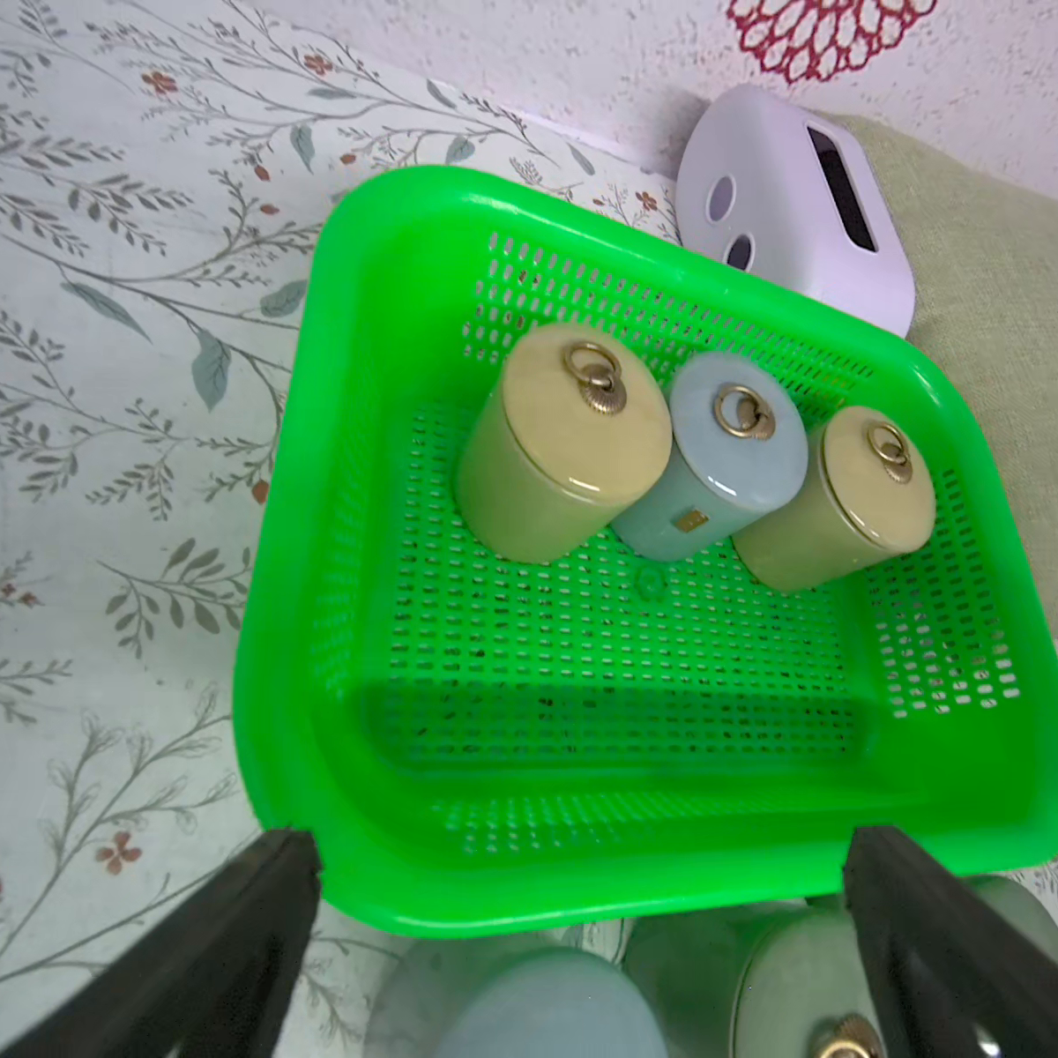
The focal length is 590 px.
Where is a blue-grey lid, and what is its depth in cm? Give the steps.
Location: (753, 468)
Edge pixels: (679, 370), (798, 490)
Span in pixels = sqrt((798 - 679)^2 + (490 - 370)^2) = 169 px
Physical span: about 7.6 cm
Distance = focal length * physical span / span in pixels = 590 * 7.6 / 169 = 26.5 cm
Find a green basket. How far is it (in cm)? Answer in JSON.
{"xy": [594, 736], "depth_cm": 28.5}
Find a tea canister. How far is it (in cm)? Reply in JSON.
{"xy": [570, 438], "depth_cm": 23.0}
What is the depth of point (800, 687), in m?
0.350
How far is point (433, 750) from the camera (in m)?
0.252
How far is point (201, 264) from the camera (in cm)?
28.9
